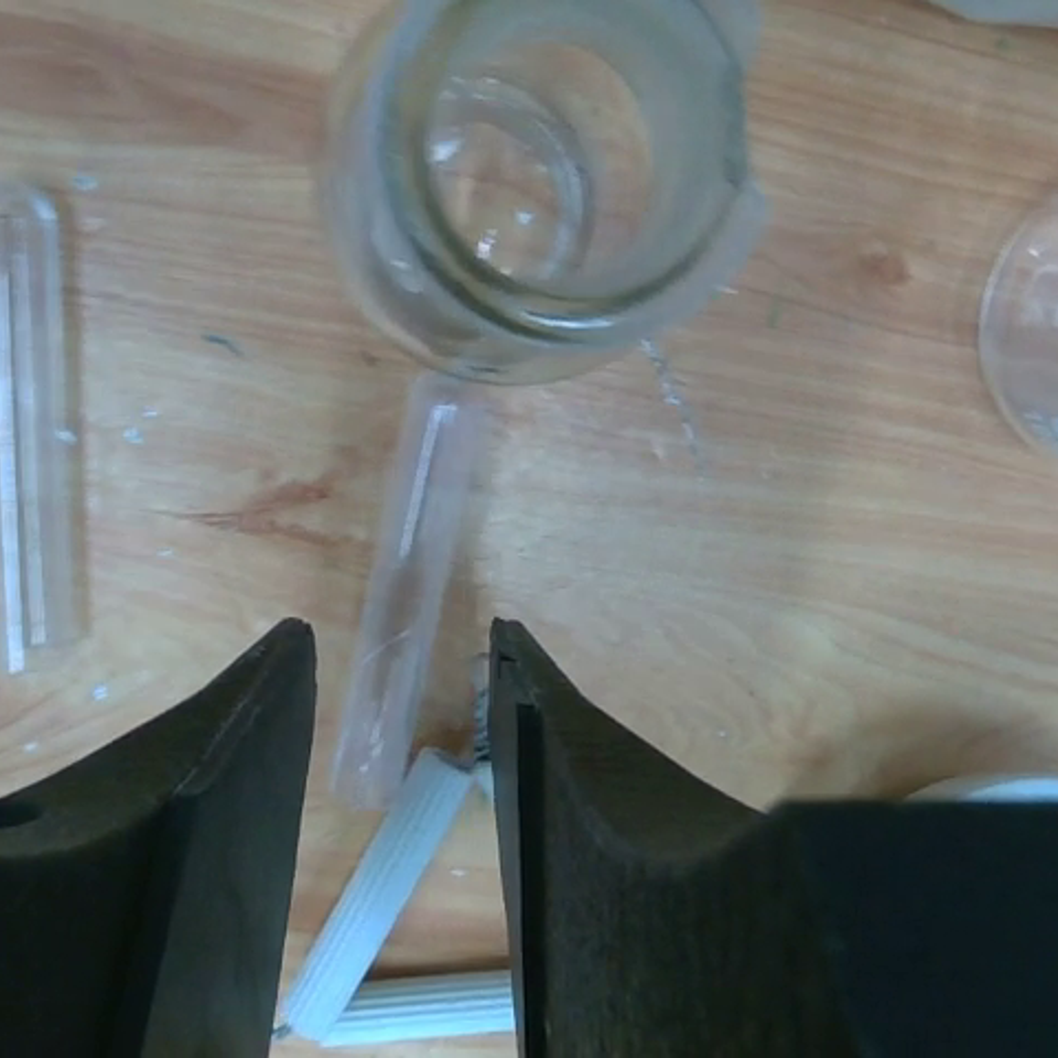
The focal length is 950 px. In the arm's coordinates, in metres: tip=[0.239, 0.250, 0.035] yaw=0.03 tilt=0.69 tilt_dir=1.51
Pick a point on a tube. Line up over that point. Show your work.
Tube: at (417, 530)
Where the gripper would land: (397, 615)
Error right in the image ≈ 0.003 m
Error up in the image ≈ 0.015 m
Image right, in the arm's axes = (cos(yaw), sin(yaw)) = (cos(0.03), sin(0.03)) = (1.000, 0.030)
Image up, in the arm's axes = (-sin(yaw), cos(yaw)) = (-0.030, 1.000)
Move = error right × image right + error up × image up = 0.003 × (1.000, 0.030) + 0.015 × (-0.030, 1.000) = (0.003, 0.015) m
New position = tip + move = (0.239, 0.250) + (0.003, 0.015) = (0.242, 0.265) m
Length of the move = √(0.003² + 0.015²) = 0.015 m
Lined up to begin with (within 0.02 m)? 0.015 < 0.02, so yes
